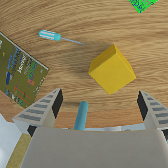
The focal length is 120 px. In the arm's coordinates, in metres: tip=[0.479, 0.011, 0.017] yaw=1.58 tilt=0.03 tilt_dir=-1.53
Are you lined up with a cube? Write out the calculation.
Cube: at (111, 70)
Going straight down, the gripper lands at: (101, 73)
Error right in the picture ≈ 0.014 m
Error up in the picture ≈ 0.005 m
Picture right, in the arm's axes = (cos(yaw), sin(yaw)) = (cos(1.58), sin(1.58)) = (-0.009, 1.000)
Picture up, in the arm's axes = (-sin(yaw), cos(yaw)) = (-1.000, -0.009)
Move = error right × picture right + error up × picture up = 0.014 × (-0.009, 1.000) + 0.005 × (-1.000, -0.009) = (-0.005, 0.014) m
Target = tip + move = (0.479, 0.011) + (-0.005, 0.014) = (0.474, 0.025) m
Length of the move = √((-0.005)² + 0.014²) = 0.015 m
Lined up (within 0.02 m)? 0.015 < 0.02, so yes
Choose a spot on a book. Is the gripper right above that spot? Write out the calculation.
Book: at (8, 64)
Going straight down, the gripper lands at: (101, 73)
Error right in the picture ≈ -0.210 m
Error up in the picture ≈ -0.007 m (as if seen from straight overhead; perspective puts the point's pixel above the landing spot)
Picture right, in the arm's axes = (cos(yaw), sin(yaw)) = (cos(1.58), sin(1.58)) = (-0.009, 1.000)
Picture up, in the arm's axes = (-sin(yaw), cos(yaw)) = (-1.000, -0.009)
Move = error right × picture right + error up × picture up = -0.210 × (-0.009, 1.000) + (-0.007) × (-1.000, -0.009) = (0.009, -0.210) m
Target = tip + move = (0.479, 0.011) + (0.009, -0.210) = (0.488, -0.199) m
Length of the move = √(0.009² + (-0.210)²) = 0.210 m
Lined up (within 0.02 m)? 0.210 ≥ 0.02, so no
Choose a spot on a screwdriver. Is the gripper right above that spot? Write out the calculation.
Screwdriver: at (54, 36)
Going straight down, the gripper lands at: (101, 73)
Error right in the picture ≈ -0.078 m
Error up in the picture ≈ 0.045 m
Picture right, in the arm's axes = (cos(yaw), sin(yaw)) = (cos(1.58), sin(1.58)) = (-0.009, 1.000)
Picture up, in the arm's axes = (-sin(yaw), cos(yaw)) = (-1.000, -0.009)
Move = error right × picture right + error up × picture up = -0.078 × (-0.009, 1.000) + 0.045 × (-1.000, -0.009) = (-0.044, -0.078) m
Target = tip + move = (0.479, 0.011) + (-0.044, -0.078) = (0.435, -0.067) m
Length of the move = √((-0.044)² + (-0.078)²) = 0.090 m
Lined up (within 0.02 m)? 0.090 ≥ 0.02, so no
